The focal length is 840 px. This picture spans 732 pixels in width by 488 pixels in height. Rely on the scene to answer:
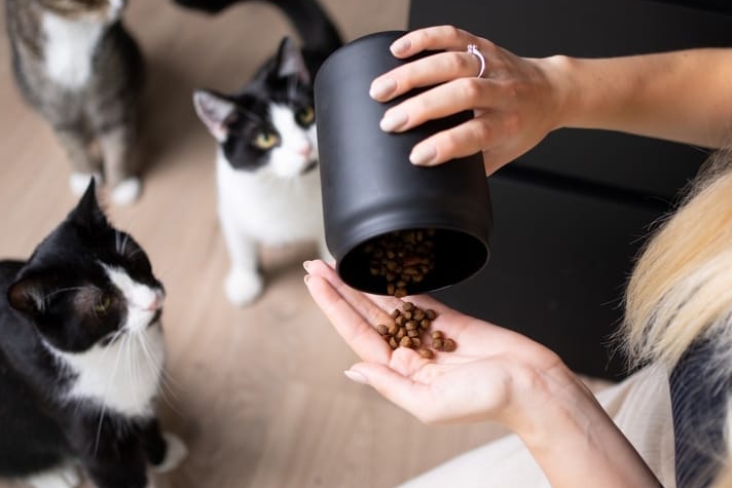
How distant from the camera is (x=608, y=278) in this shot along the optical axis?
3.96ft

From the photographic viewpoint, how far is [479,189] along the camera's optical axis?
639 mm

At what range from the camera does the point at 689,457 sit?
0.69 metres

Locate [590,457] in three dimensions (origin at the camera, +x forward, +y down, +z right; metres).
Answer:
(0.68, 0.17, 0.18)

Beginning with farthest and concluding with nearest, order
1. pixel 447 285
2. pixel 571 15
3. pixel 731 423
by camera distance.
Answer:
pixel 571 15, pixel 447 285, pixel 731 423

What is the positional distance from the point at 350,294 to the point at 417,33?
0.94 ft

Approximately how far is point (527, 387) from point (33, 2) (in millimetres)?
1075

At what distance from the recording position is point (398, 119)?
62cm

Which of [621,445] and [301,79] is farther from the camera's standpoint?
[301,79]

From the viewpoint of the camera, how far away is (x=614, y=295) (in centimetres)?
122

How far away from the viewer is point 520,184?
1.14m

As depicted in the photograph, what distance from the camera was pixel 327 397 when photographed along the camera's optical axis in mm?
1358

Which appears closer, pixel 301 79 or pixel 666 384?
pixel 666 384

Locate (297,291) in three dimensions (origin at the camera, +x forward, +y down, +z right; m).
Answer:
(1.49, 0.08, -0.12)

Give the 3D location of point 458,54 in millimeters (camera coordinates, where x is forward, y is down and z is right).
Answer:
(681, -155, 76)

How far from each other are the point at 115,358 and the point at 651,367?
2.01 ft

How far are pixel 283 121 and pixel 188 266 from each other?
0.38 m

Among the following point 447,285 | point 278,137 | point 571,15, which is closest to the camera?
point 447,285

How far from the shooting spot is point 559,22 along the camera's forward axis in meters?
0.99

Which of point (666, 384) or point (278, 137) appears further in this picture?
point (278, 137)

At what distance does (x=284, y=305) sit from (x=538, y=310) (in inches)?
17.3

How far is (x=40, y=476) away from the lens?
3.95 ft

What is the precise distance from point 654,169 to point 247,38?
40.6 inches
